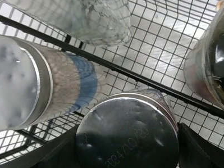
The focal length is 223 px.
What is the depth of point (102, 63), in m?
0.113
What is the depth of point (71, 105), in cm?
18.0
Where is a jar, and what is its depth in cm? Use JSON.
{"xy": [127, 153], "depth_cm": 11.6}
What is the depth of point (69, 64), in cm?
16.8
